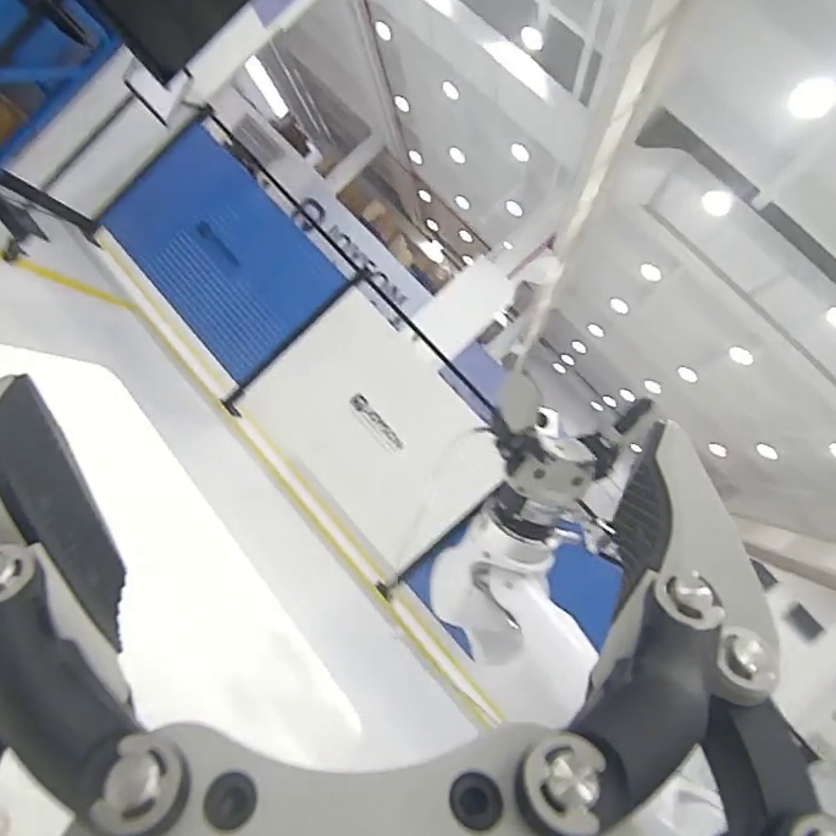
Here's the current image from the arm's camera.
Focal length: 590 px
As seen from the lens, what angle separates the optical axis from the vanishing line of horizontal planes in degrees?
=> 3°
